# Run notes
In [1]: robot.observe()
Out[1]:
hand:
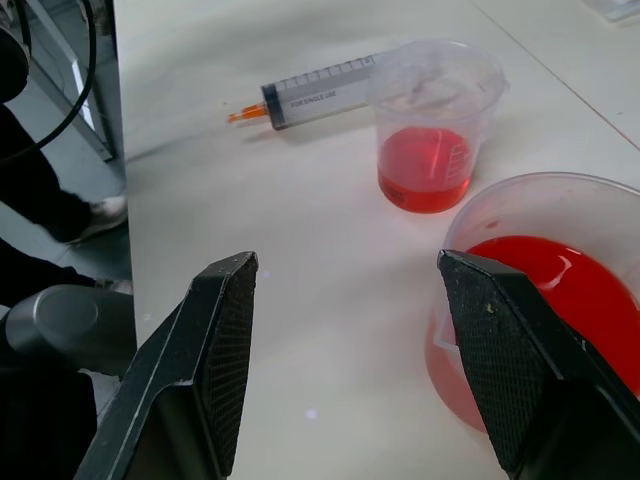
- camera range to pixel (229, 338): 7.2 centimeters
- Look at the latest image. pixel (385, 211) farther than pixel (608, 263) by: 10.7 centimeters
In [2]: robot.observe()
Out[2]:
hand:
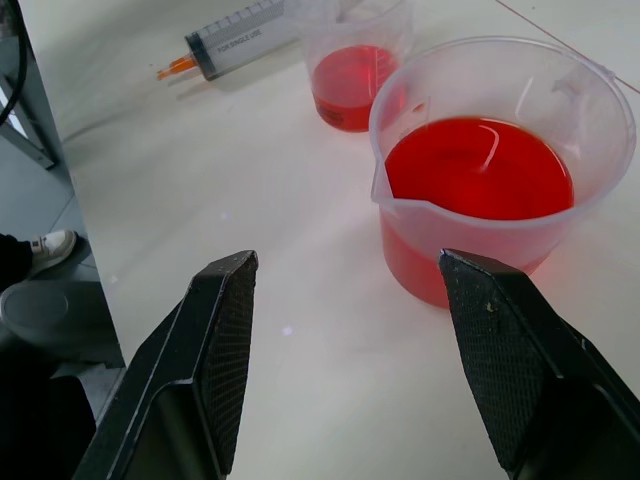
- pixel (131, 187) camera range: 29.5 centimeters
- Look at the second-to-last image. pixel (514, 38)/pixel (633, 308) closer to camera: pixel (633, 308)
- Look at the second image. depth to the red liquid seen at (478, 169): 20.0 centimeters
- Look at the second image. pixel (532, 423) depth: 6.2 centimeters
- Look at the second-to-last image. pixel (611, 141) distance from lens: 29.6 centimeters
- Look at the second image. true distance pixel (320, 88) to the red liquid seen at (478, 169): 12.5 centimeters
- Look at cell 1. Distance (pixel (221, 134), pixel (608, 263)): 29.6 centimeters
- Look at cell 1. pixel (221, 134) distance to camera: 35.0 centimeters
